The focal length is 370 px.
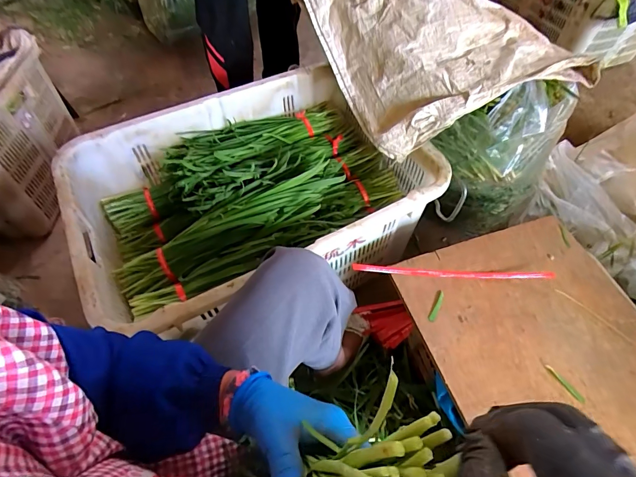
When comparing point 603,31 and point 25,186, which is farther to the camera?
point 603,31

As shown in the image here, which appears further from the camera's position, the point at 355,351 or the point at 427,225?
the point at 427,225

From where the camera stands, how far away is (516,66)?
0.647 metres

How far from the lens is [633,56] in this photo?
1444 mm

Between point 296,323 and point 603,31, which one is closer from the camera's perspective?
point 296,323

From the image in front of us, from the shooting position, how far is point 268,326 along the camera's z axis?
0.448 m

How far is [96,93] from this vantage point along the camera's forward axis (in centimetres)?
142.6

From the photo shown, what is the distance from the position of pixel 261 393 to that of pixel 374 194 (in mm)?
604

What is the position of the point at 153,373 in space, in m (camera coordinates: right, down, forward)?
(-0.146, 0.120, 0.326)

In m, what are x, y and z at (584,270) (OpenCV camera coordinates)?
(0.482, 0.059, 0.658)

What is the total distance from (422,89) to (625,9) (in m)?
0.983

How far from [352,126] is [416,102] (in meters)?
0.268

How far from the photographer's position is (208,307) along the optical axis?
0.557 meters

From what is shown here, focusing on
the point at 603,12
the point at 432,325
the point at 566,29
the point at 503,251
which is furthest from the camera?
the point at 566,29

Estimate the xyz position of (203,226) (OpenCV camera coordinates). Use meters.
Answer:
(-0.223, -0.024, 0.717)

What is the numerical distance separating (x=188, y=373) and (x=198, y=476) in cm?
14.6

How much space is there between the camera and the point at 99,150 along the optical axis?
0.758 metres

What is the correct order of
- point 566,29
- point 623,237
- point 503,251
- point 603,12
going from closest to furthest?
point 503,251 < point 623,237 < point 603,12 < point 566,29

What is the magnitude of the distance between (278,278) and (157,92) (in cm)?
128.7

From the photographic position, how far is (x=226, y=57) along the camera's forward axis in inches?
44.75

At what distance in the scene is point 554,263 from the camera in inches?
26.26

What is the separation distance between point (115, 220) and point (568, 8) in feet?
5.214

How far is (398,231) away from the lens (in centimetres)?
80.0
